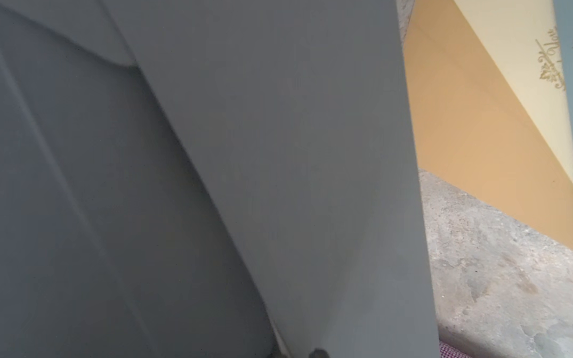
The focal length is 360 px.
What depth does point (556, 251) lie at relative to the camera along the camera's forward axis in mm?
227

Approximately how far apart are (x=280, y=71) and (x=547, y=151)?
19.5cm

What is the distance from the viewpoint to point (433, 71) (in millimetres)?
238

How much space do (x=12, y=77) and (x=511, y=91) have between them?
0.774 ft

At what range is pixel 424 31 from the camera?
0.23 metres

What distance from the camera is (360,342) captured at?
0.12 meters

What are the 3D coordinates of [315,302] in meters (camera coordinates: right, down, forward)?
(0.008, 0.033, 0.105)

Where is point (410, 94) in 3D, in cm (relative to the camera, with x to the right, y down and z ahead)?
(9.1, -5.7, 25.6)

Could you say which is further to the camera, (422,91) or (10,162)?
(422,91)

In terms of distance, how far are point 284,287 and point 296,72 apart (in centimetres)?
5.3

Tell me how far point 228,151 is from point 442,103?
0.674 feet

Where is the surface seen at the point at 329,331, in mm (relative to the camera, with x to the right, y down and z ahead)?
(13, 43, 110)

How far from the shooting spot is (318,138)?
0.330 feet

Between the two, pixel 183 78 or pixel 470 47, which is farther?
pixel 470 47

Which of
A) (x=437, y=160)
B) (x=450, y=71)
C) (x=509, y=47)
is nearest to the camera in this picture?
(x=509, y=47)

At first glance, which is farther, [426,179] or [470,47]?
[426,179]

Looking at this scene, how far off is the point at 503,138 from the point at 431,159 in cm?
5.3

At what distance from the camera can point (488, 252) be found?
0.858 feet

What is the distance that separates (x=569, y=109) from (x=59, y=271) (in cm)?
23.6

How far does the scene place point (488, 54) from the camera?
209 mm

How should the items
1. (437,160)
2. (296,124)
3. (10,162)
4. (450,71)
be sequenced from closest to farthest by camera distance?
(10,162)
(296,124)
(450,71)
(437,160)

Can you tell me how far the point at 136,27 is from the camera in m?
0.07

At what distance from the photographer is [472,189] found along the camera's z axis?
0.823 ft
